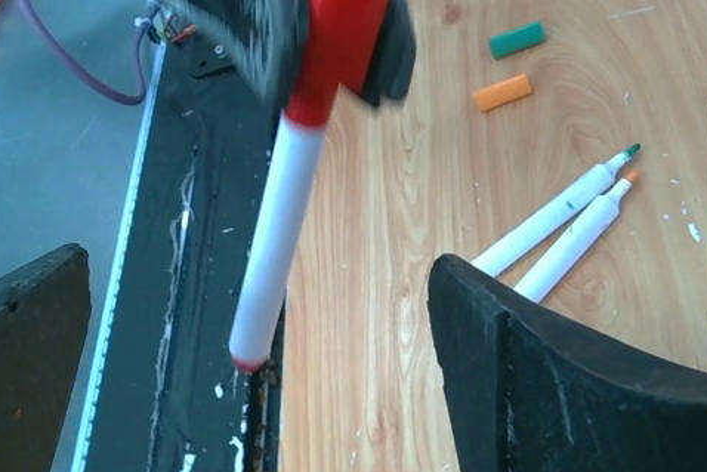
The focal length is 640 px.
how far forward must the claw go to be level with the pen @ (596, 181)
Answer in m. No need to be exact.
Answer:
0.12
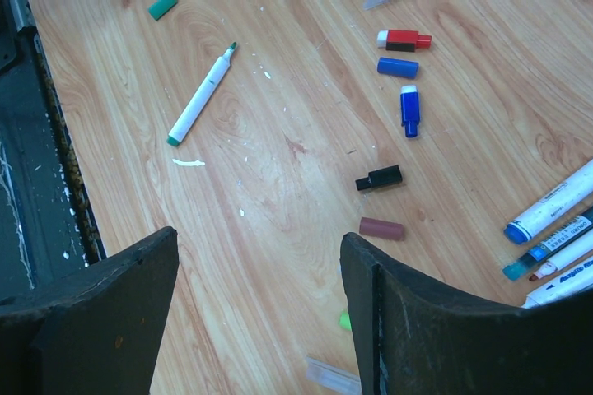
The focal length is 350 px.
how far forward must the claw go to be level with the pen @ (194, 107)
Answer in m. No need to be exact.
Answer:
0.19
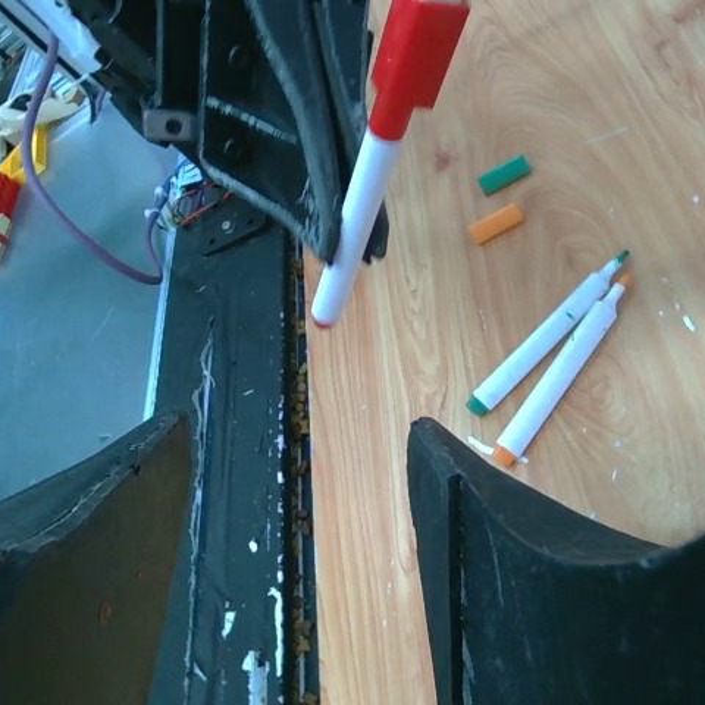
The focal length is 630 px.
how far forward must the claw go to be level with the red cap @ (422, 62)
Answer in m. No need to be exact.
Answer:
0.05
